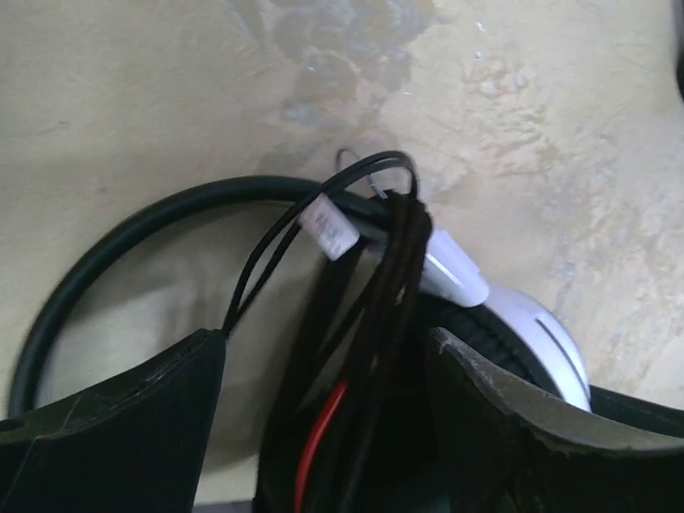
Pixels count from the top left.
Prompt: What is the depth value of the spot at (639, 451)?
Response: 4.1 cm, roughly.

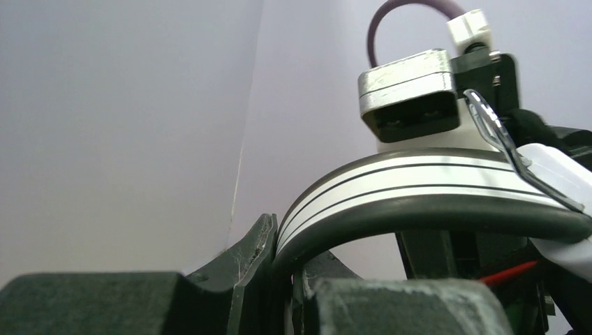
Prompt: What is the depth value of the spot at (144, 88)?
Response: 56.2 cm, roughly.

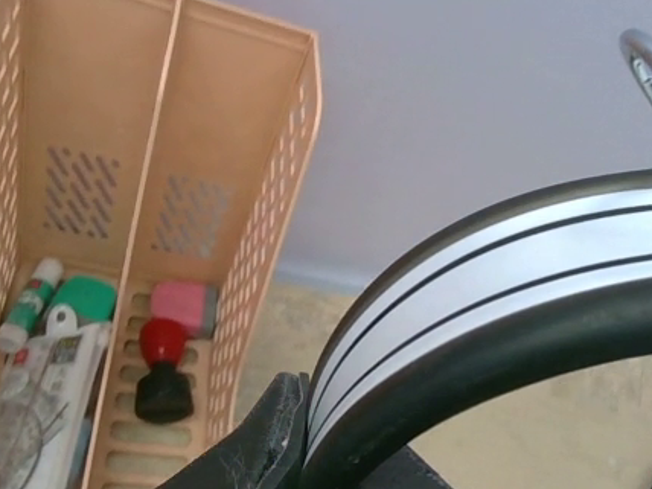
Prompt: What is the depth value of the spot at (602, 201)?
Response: 8.1 cm, roughly.

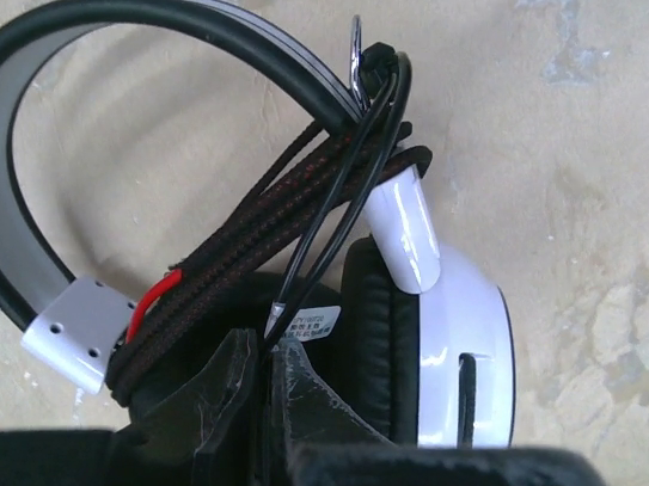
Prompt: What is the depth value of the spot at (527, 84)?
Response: 26.0 cm, roughly.

